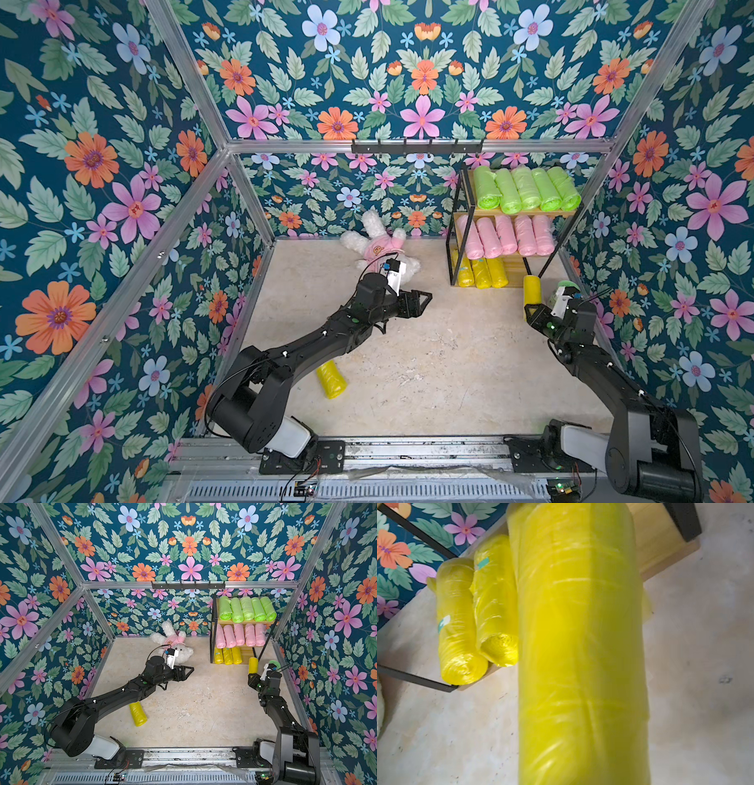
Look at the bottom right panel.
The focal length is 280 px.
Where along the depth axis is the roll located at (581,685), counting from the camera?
7.3 cm.

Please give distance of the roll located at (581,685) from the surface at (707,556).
18.5 cm.

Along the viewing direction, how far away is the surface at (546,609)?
8.4 cm.

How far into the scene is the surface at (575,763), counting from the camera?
6.7 cm.

